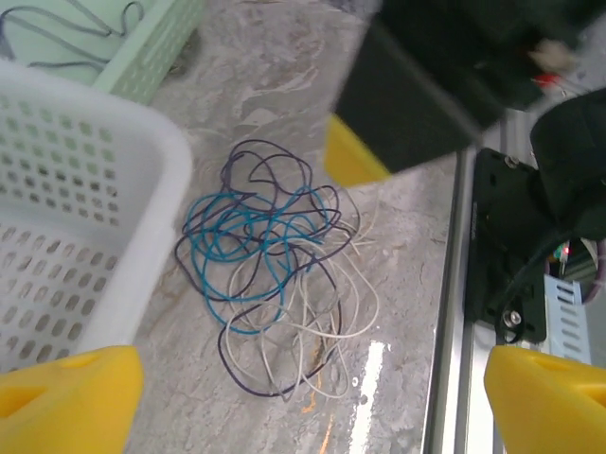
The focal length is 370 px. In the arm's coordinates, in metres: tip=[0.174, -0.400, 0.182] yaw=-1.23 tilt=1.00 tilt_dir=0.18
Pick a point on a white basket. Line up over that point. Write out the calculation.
White basket: at (96, 167)
Spot straight below the gripper: (250, 414)
Error right in the image ≈ -0.106 m
Error up in the image ≈ 0.120 m
Image right, in the arm's axes = (cos(yaw), sin(yaw)) = (cos(-1.23), sin(-1.23)) = (0.334, -0.942)
Image up, in the arm's axes = (-sin(yaw), cos(yaw)) = (0.942, 0.334)
Move = error right · image right + error up · image up = -0.106 · (0.334, -0.942) + 0.120 · (0.942, 0.334) = (0.078, 0.140) m
New position = tip + move = (0.174, -0.400) + (0.078, 0.140) = (0.252, -0.260) m
Length of the move = √(0.078² + 0.140²) = 0.160 m
Lined up to begin with (within 0.02 m)? 0.160 ≥ 0.02, so no
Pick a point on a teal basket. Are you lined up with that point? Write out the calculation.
Teal basket: at (144, 56)
Spot straight below the gripper: (250, 414)
Error right in the image ≈ -0.101 m
Error up in the image ≈ 0.219 m
Image right, in the arm's axes = (cos(yaw), sin(yaw)) = (cos(-1.23), sin(-1.23)) = (0.334, -0.942)
Image up, in the arm's axes = (-sin(yaw), cos(yaw)) = (0.942, 0.334)
Move = error right · image right + error up · image up = -0.101 · (0.334, -0.942) + 0.219 · (0.942, 0.334) = (0.173, 0.168) m
New position = tip + move = (0.174, -0.400) + (0.173, 0.168) = (0.347, -0.232) m
Length of the move = √(0.173² + 0.168²) = 0.241 m
Lined up (within 0.02 m)? 0.241 ≥ 0.02, so no
